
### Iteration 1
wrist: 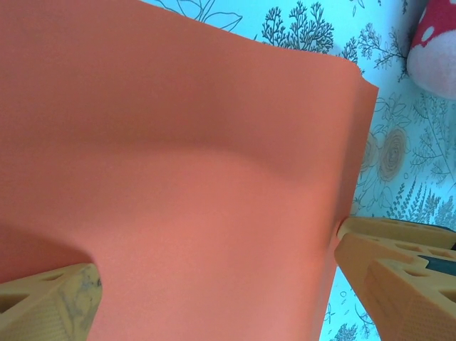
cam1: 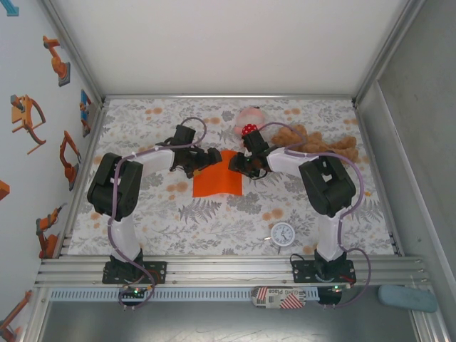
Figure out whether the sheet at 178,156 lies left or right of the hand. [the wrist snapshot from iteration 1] left
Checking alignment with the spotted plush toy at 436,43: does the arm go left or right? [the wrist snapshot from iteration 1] right

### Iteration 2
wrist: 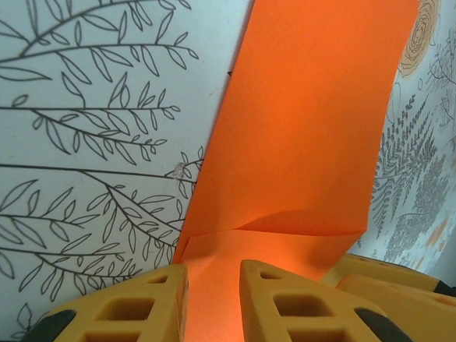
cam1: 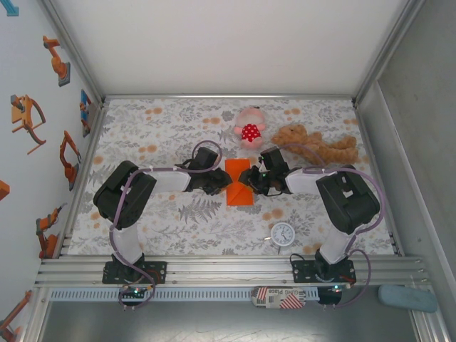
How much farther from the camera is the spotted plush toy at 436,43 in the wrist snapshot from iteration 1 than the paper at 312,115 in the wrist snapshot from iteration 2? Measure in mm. 40
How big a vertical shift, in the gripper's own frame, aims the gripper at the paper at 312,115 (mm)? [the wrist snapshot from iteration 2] 41 up
